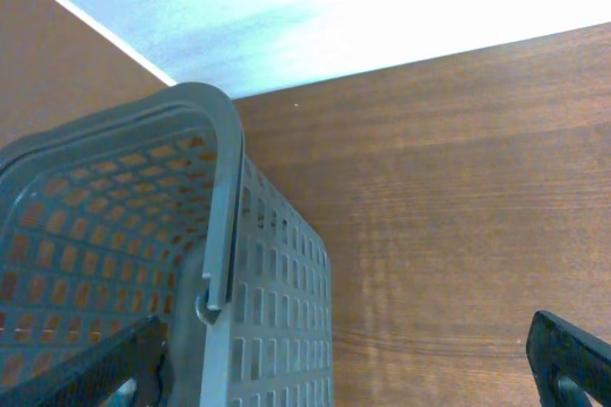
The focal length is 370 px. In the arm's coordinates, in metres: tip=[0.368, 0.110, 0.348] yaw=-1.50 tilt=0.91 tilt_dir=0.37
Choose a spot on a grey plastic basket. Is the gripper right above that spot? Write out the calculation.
Grey plastic basket: at (128, 192)
Going straight down, the gripper lands at: (464, 354)
Offset right in the picture: about -0.318 m
Offset up in the picture: about 0.159 m
Picture right, in the arm's axes = (cos(yaw), sin(yaw)) = (cos(-1.50), sin(-1.50)) = (0.071, -0.997)
Picture up, in the arm's axes = (-sin(yaw), cos(yaw)) = (0.997, 0.071)
Move = offset right * picture right + offset up * picture up = -0.318 * (0.071, -0.997) + 0.159 * (0.997, 0.071) = (0.136, 0.328) m
Target = tip + move = (0.368, 0.110) + (0.136, 0.328) = (0.504, 0.438) m
Length of the move = sqrt(0.136^2 + 0.328^2) = 0.355 m
Lined up (within 0.02 m)? 0.355 >= 0.02, so no
